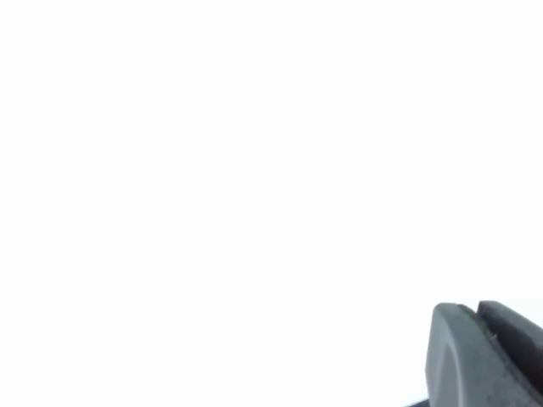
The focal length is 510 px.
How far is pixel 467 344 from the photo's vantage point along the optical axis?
9.1 centimetres

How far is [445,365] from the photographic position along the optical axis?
0.330 ft

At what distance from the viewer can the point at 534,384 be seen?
0.086 m

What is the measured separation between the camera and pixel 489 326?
0.099 m

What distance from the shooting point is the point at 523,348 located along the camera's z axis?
9.1 cm

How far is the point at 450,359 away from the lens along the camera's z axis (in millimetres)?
97
